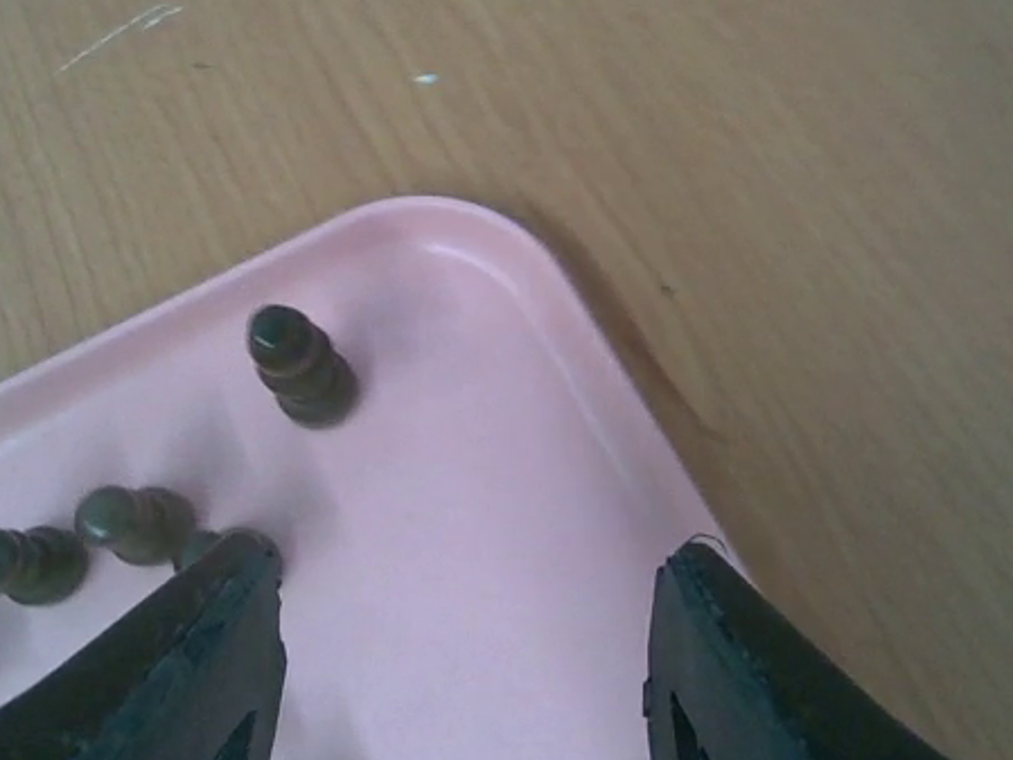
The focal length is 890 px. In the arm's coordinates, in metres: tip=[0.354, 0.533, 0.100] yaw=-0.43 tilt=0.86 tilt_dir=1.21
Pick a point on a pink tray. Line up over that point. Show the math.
Pink tray: at (474, 535)
Where the gripper would land: (507, 618)
Offset right in the image ≈ -0.006 m
Offset up in the image ≈ 0.016 m
Image right, in the arm's axes = (cos(yaw), sin(yaw)) = (cos(-0.43), sin(-0.43)) = (0.909, -0.417)
Image up, in the arm's axes = (-sin(yaw), cos(yaw)) = (0.417, 0.909)
Move = offset right × image right + offset up × image up = -0.006 × (0.909, -0.417) + 0.016 × (0.417, 0.909) = (0.001, 0.017) m
New position = tip + move = (0.354, 0.533) + (0.001, 0.017) = (0.355, 0.550) m
Distance to move = √(0.001² + 0.017²) = 0.017 m
Lined up before the move (within 0.02 m)? 0.017 < 0.02, so yes
